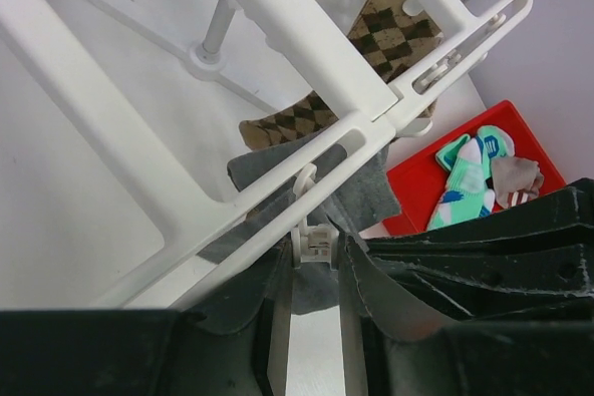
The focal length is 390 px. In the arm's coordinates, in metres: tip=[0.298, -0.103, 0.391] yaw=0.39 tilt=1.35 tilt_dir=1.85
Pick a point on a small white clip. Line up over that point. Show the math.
Small white clip: at (317, 238)
Going straight down, the gripper lands at: (314, 243)
Error right in the image: about -0.002 m
Error up in the image: about 0.001 m
Image right, in the arm's axes = (cos(yaw), sin(yaw)) = (cos(0.39), sin(0.39)) = (0.925, 0.380)
Image up, in the arm's axes = (-sin(yaw), cos(yaw)) = (-0.380, 0.925)
Move = error right * image right + error up * image up = -0.002 * (0.925, 0.380) + 0.001 * (-0.380, 0.925) = (-0.002, 0.000) m
Goal = tip + move = (0.298, -0.103) + (-0.002, 0.000) = (0.296, -0.103) m
Length of the move = sqrt((-0.002)^2 + 0.000^2) = 0.002 m
Lined up already (within 0.02 m)? 0.002 < 0.02, so yes
